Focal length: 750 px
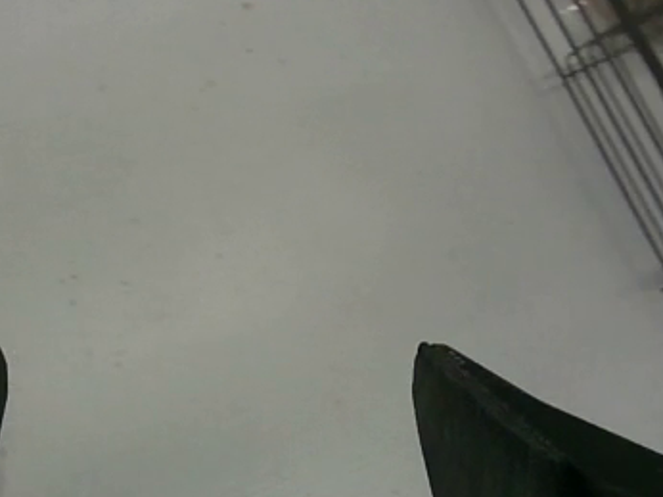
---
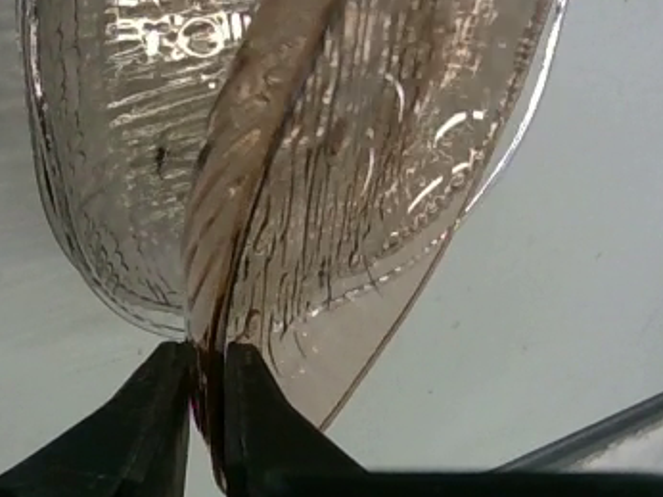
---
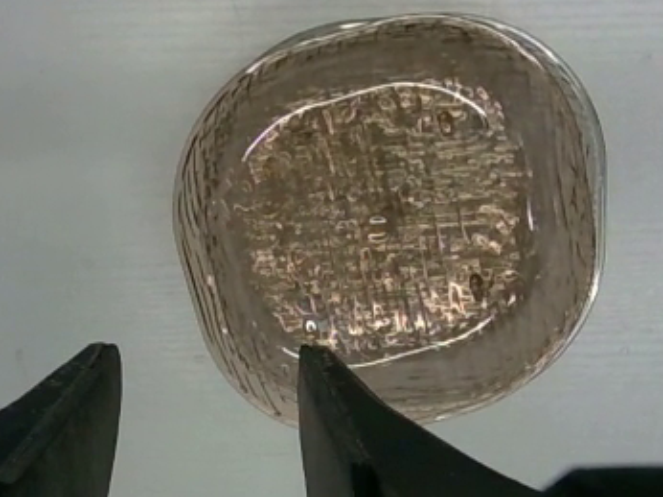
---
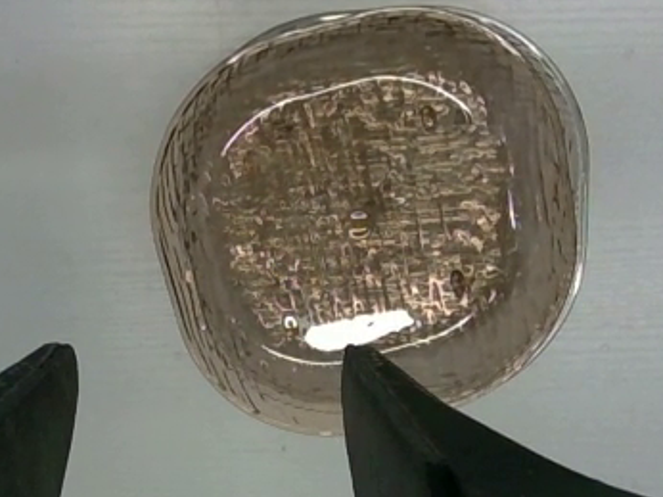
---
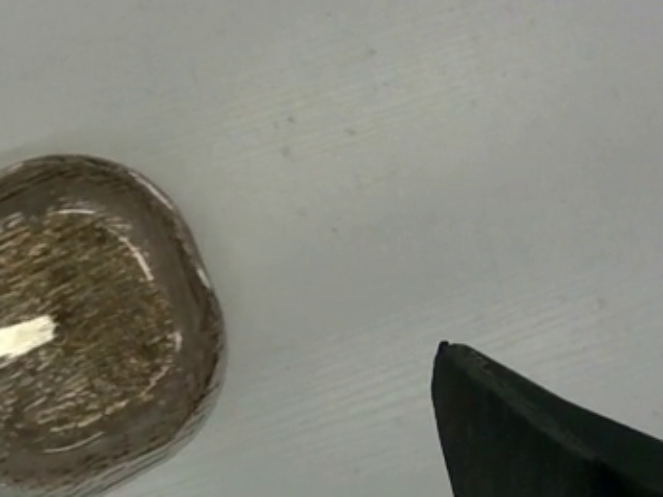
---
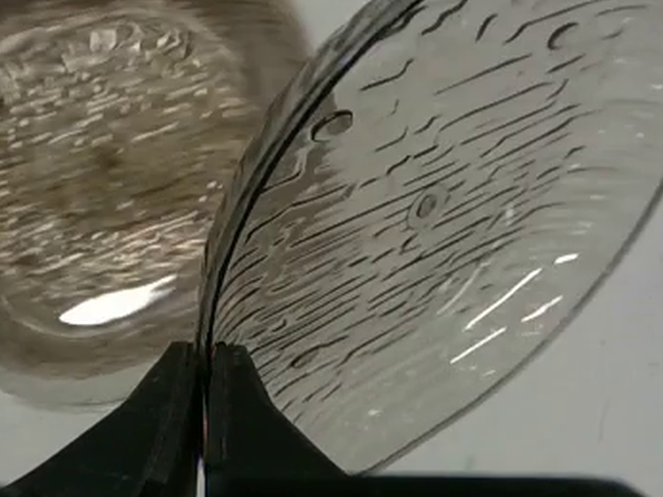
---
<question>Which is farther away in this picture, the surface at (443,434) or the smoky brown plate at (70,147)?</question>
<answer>The surface at (443,434)</answer>
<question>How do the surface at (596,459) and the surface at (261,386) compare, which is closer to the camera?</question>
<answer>The surface at (261,386)</answer>
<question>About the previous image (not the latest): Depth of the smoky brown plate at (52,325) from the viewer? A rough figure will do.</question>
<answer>0.34 metres</answer>
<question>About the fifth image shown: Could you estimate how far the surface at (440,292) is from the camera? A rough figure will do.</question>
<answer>0.38 metres</answer>
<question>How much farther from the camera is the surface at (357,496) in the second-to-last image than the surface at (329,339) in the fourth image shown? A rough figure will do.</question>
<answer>0.08 metres</answer>
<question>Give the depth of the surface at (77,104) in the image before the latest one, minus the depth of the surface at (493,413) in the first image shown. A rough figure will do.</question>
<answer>0.24 metres</answer>
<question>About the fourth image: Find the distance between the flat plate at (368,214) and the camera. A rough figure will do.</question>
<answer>0.29 metres</answer>
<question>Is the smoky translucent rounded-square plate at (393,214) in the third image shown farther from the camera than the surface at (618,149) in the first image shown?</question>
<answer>No</answer>
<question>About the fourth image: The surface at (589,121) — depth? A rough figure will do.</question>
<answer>0.29 metres</answer>
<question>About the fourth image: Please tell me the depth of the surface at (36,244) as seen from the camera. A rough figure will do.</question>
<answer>0.29 metres</answer>
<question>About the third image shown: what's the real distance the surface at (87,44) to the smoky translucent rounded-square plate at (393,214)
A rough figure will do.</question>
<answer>0.13 metres</answer>
